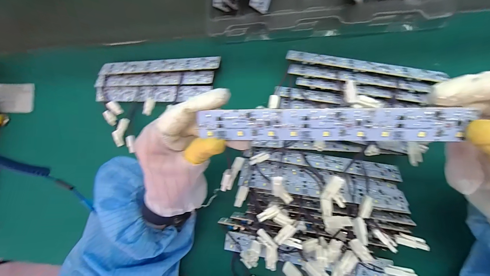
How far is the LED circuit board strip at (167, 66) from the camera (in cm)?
31.7
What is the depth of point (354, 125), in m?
0.152
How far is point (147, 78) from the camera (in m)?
0.318
